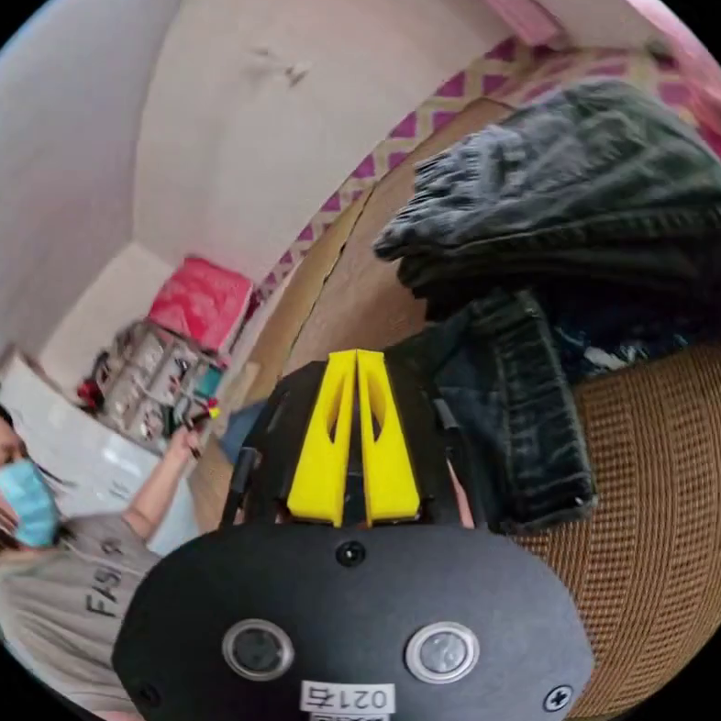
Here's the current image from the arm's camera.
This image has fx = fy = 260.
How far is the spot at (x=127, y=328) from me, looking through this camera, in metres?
2.209

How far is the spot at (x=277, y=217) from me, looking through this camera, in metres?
2.075

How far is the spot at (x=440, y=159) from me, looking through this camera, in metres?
0.315

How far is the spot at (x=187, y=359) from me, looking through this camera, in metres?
2.649

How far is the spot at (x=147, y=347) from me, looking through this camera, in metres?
2.408

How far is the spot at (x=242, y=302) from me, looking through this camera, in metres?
2.770

